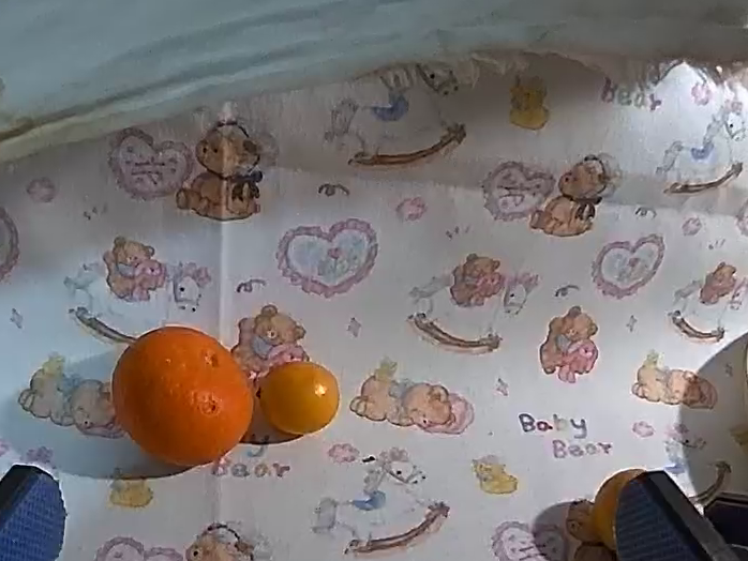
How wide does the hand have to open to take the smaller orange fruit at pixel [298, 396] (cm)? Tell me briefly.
Around 2.9 cm, I'd say.
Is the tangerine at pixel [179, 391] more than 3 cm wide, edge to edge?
Yes.
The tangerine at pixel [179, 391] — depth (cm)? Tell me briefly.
It's roughly 20.9 cm from the lens.
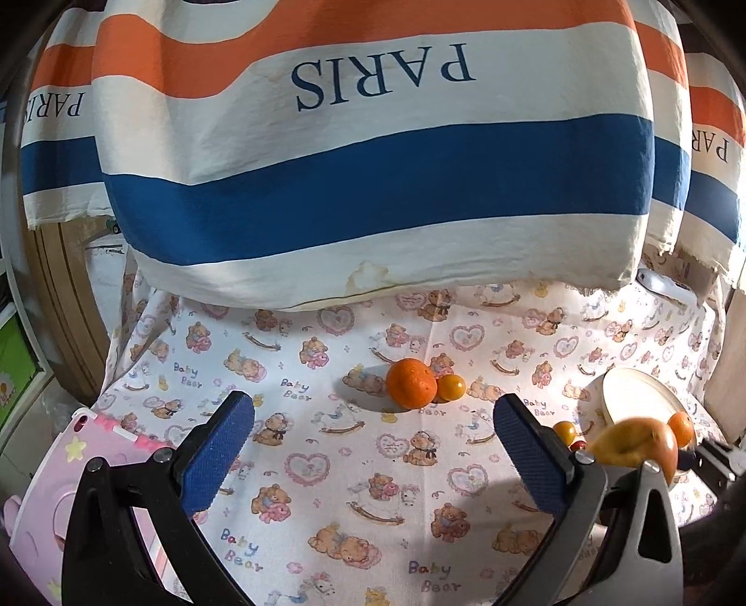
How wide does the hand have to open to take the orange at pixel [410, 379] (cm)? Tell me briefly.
Around 4.5 cm, I'd say.
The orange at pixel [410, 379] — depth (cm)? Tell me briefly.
It's roughly 25.0 cm from the lens.
